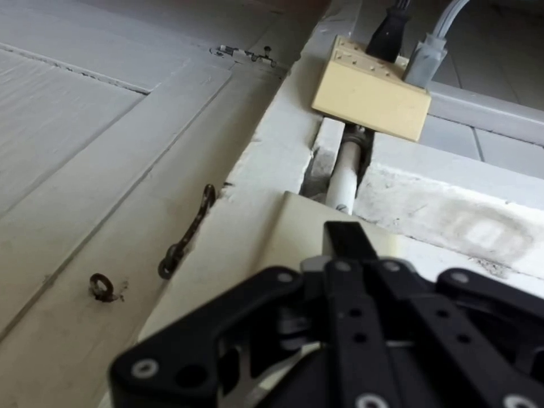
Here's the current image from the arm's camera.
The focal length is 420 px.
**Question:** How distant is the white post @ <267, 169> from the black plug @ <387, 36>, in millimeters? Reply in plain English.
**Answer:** A straight line from the black plug @ <387, 36> to the white post @ <267, 169> would be 178 mm long.

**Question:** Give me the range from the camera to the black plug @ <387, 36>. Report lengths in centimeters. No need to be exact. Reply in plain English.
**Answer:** The z-distance from the camera to the black plug @ <387, 36> is 35 cm.

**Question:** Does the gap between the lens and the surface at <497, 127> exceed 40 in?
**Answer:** No

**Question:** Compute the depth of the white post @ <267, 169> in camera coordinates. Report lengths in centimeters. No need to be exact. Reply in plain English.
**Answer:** The white post @ <267, 169> lies at roughly 26 cm from the camera.

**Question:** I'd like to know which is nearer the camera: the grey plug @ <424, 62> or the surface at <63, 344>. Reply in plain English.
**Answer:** Of the surface at <63, 344> and the grey plug @ <424, 62>, the one nearer the lens is the surface at <63, 344>.

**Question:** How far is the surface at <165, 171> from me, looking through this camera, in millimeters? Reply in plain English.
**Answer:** Seen from the camera, the surface at <165, 171> lies at a depth of 333 mm.

